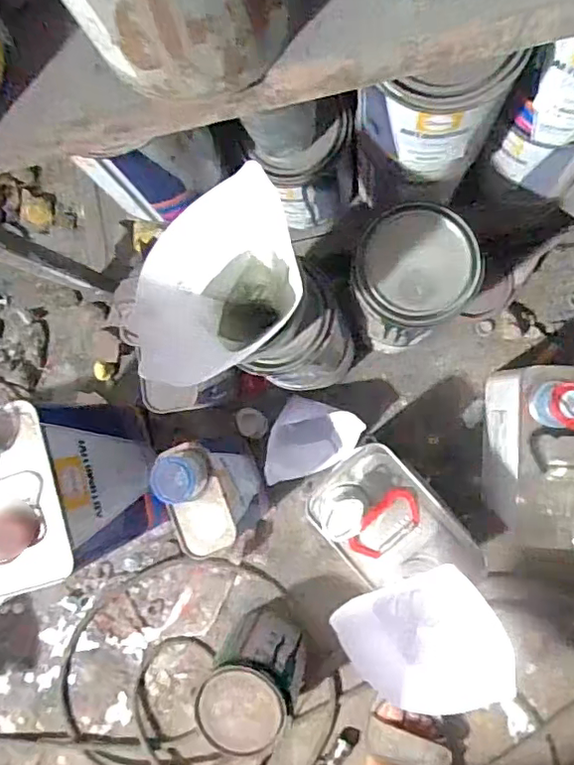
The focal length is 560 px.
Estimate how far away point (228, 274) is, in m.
0.351
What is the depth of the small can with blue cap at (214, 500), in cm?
63.6
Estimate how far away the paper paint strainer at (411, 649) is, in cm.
47.0
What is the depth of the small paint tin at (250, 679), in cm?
65.8
